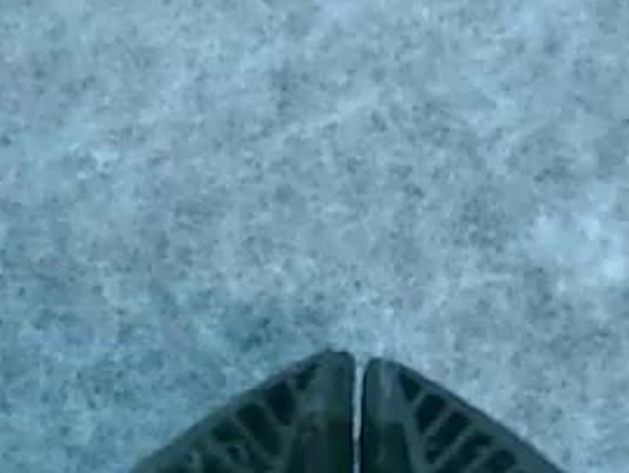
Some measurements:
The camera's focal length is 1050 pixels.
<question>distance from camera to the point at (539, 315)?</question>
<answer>Approximately 5.4 inches</answer>
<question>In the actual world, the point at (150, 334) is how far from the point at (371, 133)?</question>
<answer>Approximately 1.6 inches</answer>
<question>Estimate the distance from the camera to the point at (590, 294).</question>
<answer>Approximately 5.3 inches</answer>
